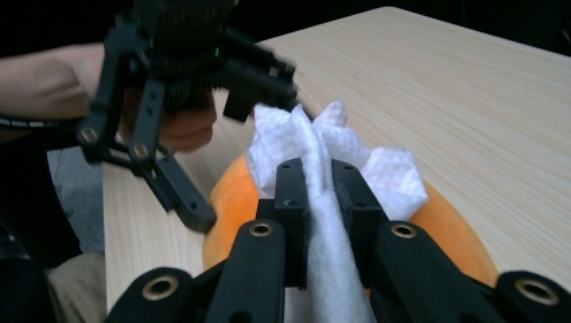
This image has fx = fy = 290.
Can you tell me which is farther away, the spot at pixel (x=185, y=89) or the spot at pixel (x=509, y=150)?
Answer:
The spot at pixel (x=509, y=150) is further.
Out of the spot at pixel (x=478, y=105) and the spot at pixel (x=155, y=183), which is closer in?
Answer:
The spot at pixel (x=155, y=183) is nearer.
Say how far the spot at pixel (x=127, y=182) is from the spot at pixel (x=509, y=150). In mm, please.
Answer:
Close to 383 mm.
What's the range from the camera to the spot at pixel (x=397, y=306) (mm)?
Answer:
About 55 mm from the camera.
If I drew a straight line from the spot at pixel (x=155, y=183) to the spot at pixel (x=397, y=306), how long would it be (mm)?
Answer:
About 120 mm apart.
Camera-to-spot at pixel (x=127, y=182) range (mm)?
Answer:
I'd estimate 304 mm.
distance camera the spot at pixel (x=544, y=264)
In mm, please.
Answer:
Looks like 197 mm.
